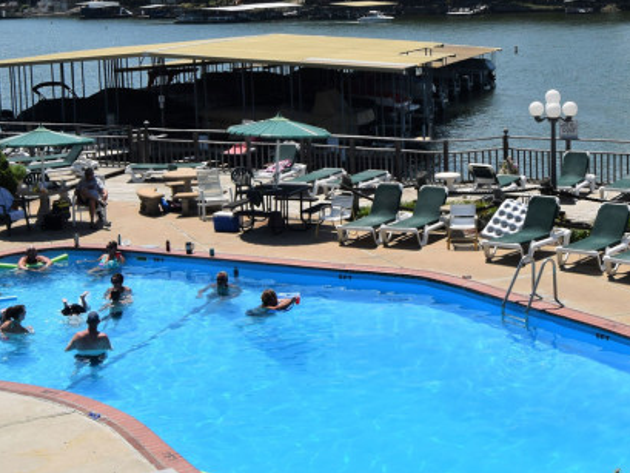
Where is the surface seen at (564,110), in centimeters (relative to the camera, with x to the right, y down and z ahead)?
(507, -256, 2052)

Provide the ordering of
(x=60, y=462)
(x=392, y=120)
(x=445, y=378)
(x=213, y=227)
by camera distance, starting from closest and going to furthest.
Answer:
(x=60, y=462), (x=445, y=378), (x=213, y=227), (x=392, y=120)

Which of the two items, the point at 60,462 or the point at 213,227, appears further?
the point at 213,227

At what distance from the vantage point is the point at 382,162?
1106 inches

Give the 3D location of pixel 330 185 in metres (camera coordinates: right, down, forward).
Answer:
(0.34, -1.12, 22.68)

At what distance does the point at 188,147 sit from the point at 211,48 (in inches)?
326

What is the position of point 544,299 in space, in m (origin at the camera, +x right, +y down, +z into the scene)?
(3.36, 0.93, 14.89)

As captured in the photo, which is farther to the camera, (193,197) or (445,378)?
(193,197)

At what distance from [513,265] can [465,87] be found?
5506 centimetres

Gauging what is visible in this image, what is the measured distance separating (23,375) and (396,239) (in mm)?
7453

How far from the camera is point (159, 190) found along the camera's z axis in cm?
2348

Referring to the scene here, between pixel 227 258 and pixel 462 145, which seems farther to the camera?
pixel 462 145

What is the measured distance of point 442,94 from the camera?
59.2m

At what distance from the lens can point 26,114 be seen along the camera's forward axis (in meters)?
38.9

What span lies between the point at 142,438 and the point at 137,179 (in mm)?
15640

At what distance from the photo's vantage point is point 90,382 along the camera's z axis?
47.1 ft

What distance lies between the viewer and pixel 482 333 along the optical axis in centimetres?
1490

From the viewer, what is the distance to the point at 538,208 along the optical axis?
17550 millimetres

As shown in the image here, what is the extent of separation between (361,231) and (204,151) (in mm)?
9219

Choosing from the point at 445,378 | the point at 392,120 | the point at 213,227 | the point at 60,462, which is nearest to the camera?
the point at 60,462

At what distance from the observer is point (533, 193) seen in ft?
69.6

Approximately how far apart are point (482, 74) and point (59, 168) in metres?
50.6

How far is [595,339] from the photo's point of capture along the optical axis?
13720 millimetres
